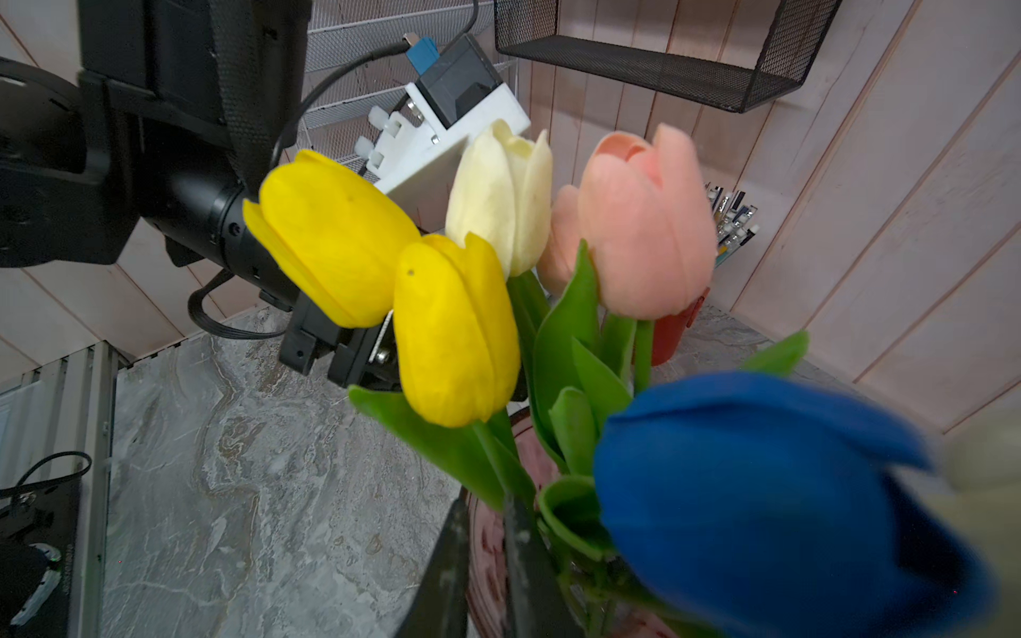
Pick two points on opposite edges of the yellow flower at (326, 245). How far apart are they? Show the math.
Physical size ≈ 3.2 cm
Opposite edges: (292, 280), (380, 192)
Size in the image = √((380 − 292)² + (280 − 192)²) = 124 px
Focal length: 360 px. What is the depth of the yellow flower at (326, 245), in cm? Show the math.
Distance from the camera = focal length × physical size / size in the image = 360 × 3.2 / 124 = 9.3 cm
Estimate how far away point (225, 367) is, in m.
0.474
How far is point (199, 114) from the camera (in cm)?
14.4
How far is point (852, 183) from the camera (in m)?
0.363
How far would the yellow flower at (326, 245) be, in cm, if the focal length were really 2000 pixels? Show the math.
Distance from the camera = focal length × physical size / size in the image = 2000 × 3.2 / 124 = 51.6 cm
